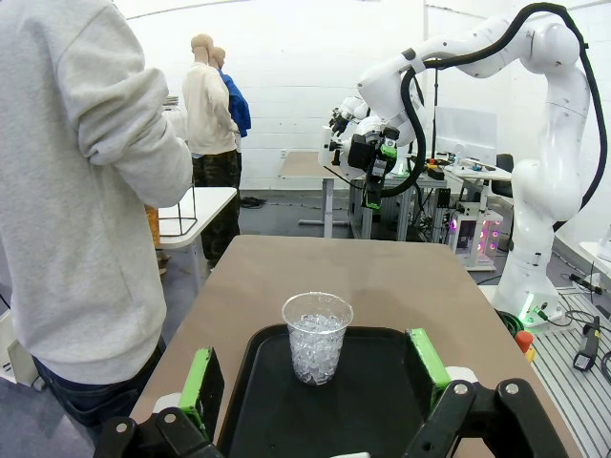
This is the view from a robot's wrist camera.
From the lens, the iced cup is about 398mm away.
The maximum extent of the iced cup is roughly 120mm.
